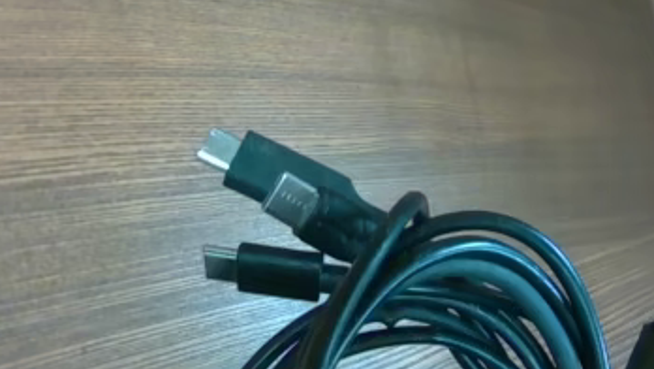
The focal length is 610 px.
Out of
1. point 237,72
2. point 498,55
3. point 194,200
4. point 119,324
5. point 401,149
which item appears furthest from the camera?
point 498,55

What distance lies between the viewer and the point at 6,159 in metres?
0.28

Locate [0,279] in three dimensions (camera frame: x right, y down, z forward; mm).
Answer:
(-144, 42, 262)

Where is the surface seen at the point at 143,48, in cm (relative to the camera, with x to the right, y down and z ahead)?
(-10.2, -7.5, 33.5)

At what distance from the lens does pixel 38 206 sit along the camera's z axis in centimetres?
27.9

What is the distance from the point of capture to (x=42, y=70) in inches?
11.64

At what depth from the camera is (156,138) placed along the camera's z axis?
1.073ft

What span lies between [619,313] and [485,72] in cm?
27.0

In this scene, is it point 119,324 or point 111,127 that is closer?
point 119,324

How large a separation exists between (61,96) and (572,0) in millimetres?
582

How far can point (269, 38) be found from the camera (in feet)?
1.30

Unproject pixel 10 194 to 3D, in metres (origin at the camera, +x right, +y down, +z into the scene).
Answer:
(-0.146, 0.005, 0.273)

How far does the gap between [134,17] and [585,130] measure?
0.48 meters

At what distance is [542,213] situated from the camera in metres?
0.55

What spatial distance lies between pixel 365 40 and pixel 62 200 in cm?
25.5

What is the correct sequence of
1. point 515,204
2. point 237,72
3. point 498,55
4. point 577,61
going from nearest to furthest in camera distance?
1. point 237,72
2. point 515,204
3. point 498,55
4. point 577,61

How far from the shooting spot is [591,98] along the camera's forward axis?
26.12 inches

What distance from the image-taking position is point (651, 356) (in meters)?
0.16

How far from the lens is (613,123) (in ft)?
2.24

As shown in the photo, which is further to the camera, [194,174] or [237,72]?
[237,72]

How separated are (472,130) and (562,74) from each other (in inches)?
7.29

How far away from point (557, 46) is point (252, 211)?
0.43 m

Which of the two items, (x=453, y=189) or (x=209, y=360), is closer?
(x=209, y=360)
